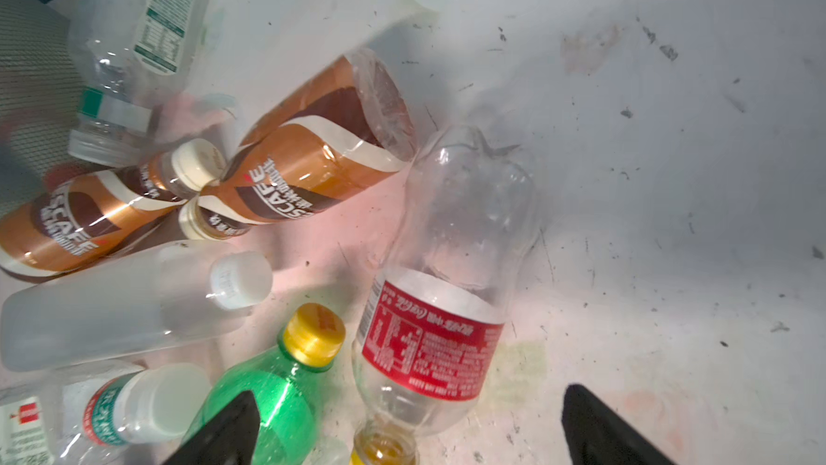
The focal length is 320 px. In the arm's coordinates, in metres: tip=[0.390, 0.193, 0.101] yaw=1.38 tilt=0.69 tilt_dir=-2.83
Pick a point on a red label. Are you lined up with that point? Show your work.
Red label: at (429, 347)
Going straight down, the gripper lands at: (430, 376)
Error right in the image ≈ 0.000 m
Error up in the image ≈ 0.009 m
Image right, in the arm's axes = (cos(yaw), sin(yaw)) = (cos(1.38), sin(1.38)) = (0.190, 0.982)
Image up, in the arm's axes = (-sin(yaw), cos(yaw)) = (-0.982, 0.190)
Move = error right * image right + error up * image up = 0.000 * (0.190, 0.982) + 0.009 * (-0.982, 0.190) = (-0.009, 0.002) m
New position = tip + move = (0.390, 0.193) + (-0.009, 0.002) = (0.381, 0.195) m
Length of the move = sqrt((-0.009)^2 + 0.002^2) = 0.009 m
Lined up (within 0.02 m)? 0.009 < 0.02, so yes
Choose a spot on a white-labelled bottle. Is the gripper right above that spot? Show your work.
White-labelled bottle: at (173, 295)
Going straight down, the gripper lands at: (430, 376)
Error right in the image ≈ -0.152 m
Error up in the image ≈ 0.023 m
Image right, in the arm's axes = (cos(yaw), sin(yaw)) = (cos(1.38), sin(1.38)) = (0.190, 0.982)
Image up, in the arm's axes = (-sin(yaw), cos(yaw)) = (-0.982, 0.190)
Move = error right * image right + error up * image up = -0.152 * (0.190, 0.982) + 0.023 * (-0.982, 0.190) = (-0.051, -0.145) m
New position = tip + move = (0.390, 0.193) + (-0.051, -0.145) = (0.339, 0.048) m
Length of the move = sqrt((-0.051)^2 + (-0.145)^2) = 0.154 m
Lined up (within 0.02 m)? 0.154 >= 0.02, so no
